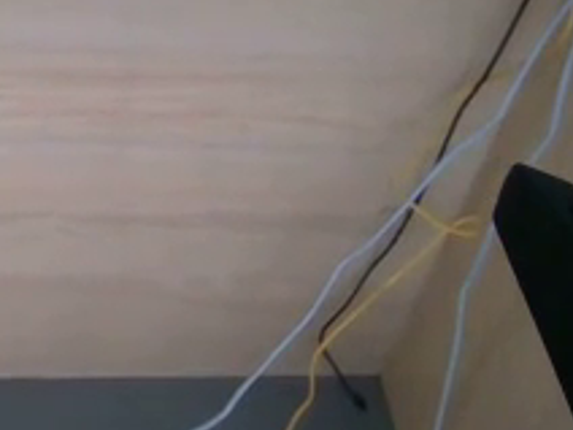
What's the distance from my viewpoint to the surface at column 158, row 377?
49.2 inches
distance from camera to the surface at column 536, row 379?
38.9 inches
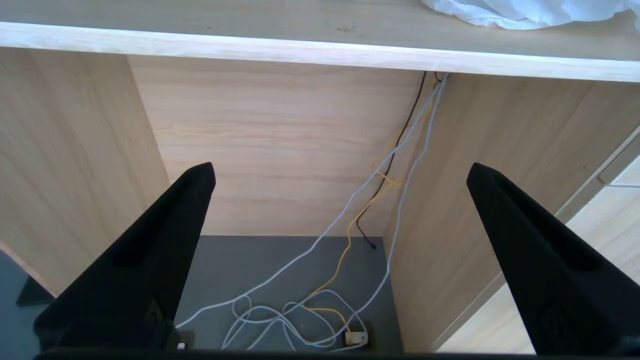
What's the distance from my viewpoint to the surface at column 497, row 129?
24.5 inches
distance from camera to the surface at column 596, row 150?
16.6 inches
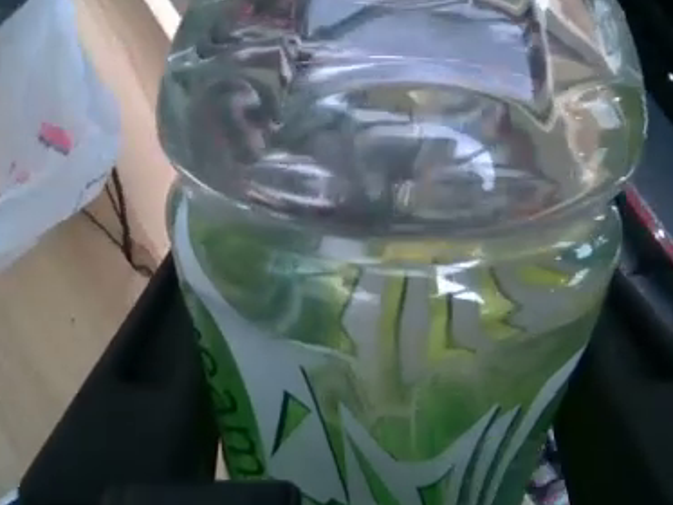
What's the distance from my viewpoint to the surface at column 47, row 199?
13.2 inches
distance from camera to the surface at column 31, row 424?
13.8 inches
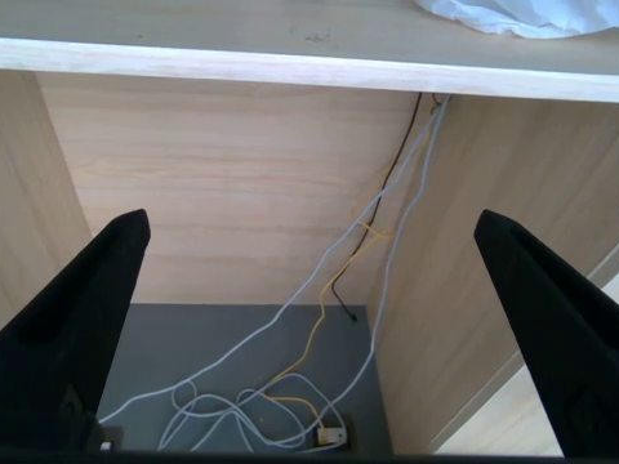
What's the distance from my viewpoint to the surface at column 315, row 373?
45.0 inches
distance from camera to the surface at column 533, row 334?
4.0 inches
